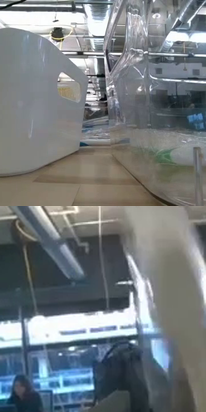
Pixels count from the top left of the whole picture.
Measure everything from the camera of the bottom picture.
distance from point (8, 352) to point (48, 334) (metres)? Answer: 0.50 m.
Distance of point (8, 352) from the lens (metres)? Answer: 4.88 m.
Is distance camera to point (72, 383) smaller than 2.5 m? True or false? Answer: False.
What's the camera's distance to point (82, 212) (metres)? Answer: 4.63 m.
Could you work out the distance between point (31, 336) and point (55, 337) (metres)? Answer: 0.28 m.
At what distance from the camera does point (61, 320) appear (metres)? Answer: 4.87 m.
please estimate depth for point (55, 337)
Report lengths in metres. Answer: 4.83 m.
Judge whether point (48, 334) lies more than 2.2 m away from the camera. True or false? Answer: True.
